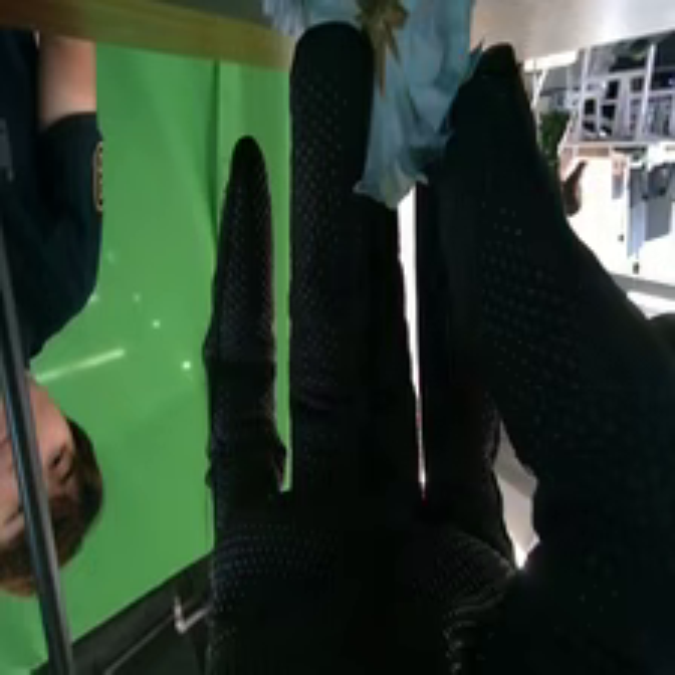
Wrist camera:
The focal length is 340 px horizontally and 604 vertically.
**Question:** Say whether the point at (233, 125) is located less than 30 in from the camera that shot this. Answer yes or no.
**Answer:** no

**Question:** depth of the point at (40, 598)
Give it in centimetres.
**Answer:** 37.2 cm

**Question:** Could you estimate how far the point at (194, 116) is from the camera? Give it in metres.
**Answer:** 1.266 m

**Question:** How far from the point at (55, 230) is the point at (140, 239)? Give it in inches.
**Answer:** 23.3 in

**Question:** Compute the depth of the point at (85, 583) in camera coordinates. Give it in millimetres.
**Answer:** 1323 mm

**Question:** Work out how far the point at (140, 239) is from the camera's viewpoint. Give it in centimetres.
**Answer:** 122.6 cm

